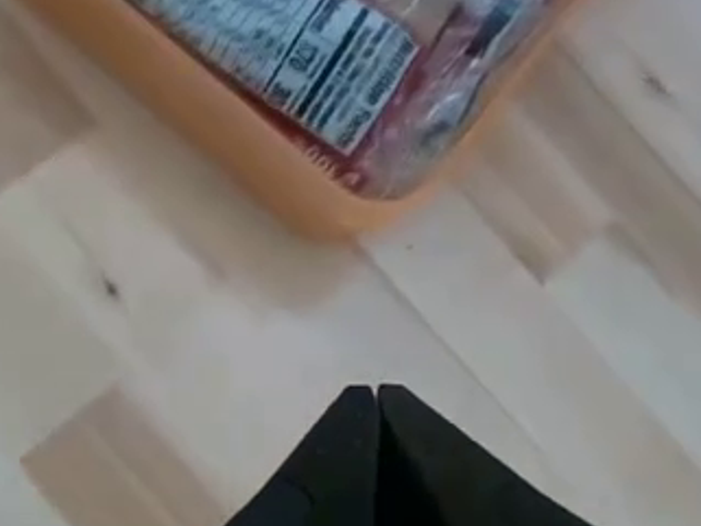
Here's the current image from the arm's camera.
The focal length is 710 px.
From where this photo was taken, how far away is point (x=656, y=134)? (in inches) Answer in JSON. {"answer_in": 11.8}
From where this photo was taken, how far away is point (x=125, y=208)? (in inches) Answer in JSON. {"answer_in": 9.1}
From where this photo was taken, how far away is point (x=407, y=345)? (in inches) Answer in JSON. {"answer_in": 9.6}
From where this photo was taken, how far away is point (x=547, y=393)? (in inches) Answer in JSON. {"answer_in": 10.0}
